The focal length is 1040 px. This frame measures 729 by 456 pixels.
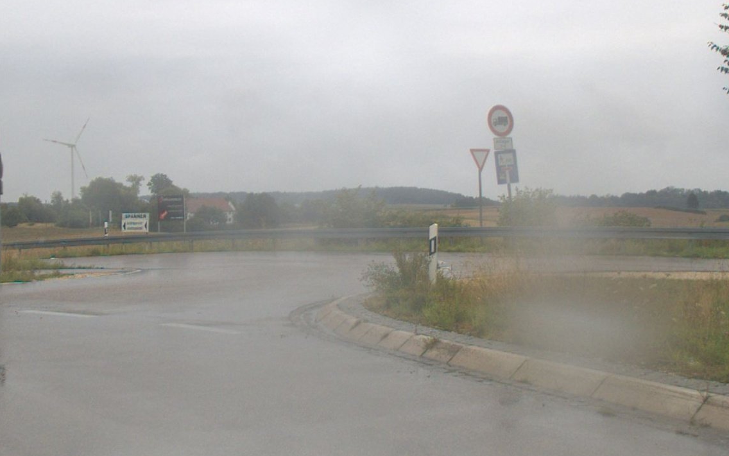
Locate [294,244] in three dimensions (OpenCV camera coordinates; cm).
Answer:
(-260, 59, 3850)

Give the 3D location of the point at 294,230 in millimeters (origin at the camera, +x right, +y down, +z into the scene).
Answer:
(-2609, 101, 38573)

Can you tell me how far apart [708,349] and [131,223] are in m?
35.9

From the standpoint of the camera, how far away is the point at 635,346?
901 cm

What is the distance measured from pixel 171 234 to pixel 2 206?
1725 centimetres

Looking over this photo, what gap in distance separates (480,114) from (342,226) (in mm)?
20832

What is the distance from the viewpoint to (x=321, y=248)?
37482 mm

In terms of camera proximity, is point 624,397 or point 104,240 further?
point 104,240

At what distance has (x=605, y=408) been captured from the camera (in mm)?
7542

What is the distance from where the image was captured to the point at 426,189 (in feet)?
66.5

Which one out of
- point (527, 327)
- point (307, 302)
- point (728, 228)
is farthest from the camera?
point (728, 228)

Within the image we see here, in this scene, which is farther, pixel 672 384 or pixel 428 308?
pixel 428 308

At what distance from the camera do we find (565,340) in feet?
33.4

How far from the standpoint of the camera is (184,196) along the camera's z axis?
4156cm

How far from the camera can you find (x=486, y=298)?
45.6ft

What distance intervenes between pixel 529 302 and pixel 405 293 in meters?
1.92

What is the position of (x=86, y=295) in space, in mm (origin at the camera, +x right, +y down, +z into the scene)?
(-4841, 1117, 17882)

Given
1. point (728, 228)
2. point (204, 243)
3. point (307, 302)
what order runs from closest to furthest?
point (307, 302), point (728, 228), point (204, 243)

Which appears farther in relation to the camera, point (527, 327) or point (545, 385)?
point (527, 327)

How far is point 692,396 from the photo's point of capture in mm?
7452

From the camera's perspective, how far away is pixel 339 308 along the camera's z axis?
14.0 meters

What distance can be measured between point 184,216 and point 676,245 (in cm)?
2003

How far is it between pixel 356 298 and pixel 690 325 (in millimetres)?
6614
